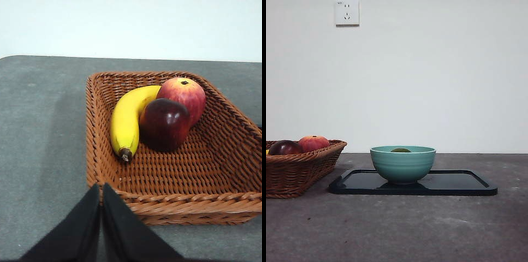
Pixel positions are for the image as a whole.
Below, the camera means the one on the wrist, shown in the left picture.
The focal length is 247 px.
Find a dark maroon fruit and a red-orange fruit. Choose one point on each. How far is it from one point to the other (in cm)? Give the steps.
Dark maroon fruit: pixel (164, 123), depth ≈ 30.2 cm
Red-orange fruit: pixel (183, 92), depth ≈ 34.0 cm
Difference across the image ≈ 5.7 cm
Depth difference = 34.0 - 30.2 = 3.8 cm
Straight-line distance = sqrt(difference across the image^2 + depth difference^2) = sqrt(5.7^2 + 3.8^2) = 6.9 cm
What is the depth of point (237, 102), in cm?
48.9
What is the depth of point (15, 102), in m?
0.465
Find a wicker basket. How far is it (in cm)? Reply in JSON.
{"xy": [195, 204], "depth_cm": 19.1}
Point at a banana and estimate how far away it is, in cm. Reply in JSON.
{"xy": [126, 120], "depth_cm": 31.6}
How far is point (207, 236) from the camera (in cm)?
23.6
